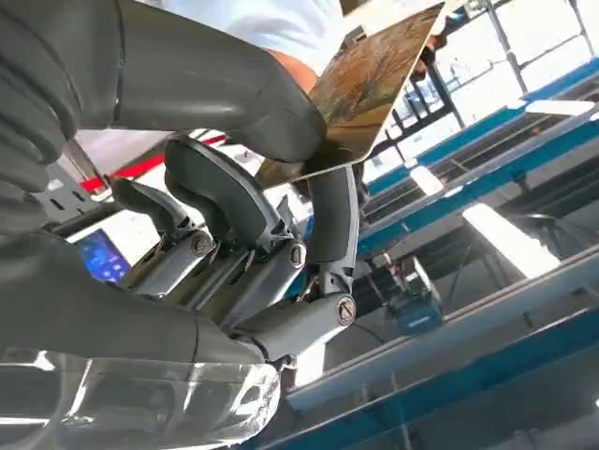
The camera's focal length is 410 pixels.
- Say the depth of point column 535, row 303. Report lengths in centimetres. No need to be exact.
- Somewhere near 220 cm.
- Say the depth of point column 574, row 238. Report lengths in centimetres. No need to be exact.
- Somewhere near 287 cm.
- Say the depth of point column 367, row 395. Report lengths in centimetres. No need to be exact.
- Somewhere near 248 cm.
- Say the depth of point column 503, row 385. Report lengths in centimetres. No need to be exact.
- Somewhere near 230 cm.
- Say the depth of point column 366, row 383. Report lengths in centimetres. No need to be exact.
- Somewhere near 251 cm.
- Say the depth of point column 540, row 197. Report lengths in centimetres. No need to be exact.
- Somewhere near 336 cm.
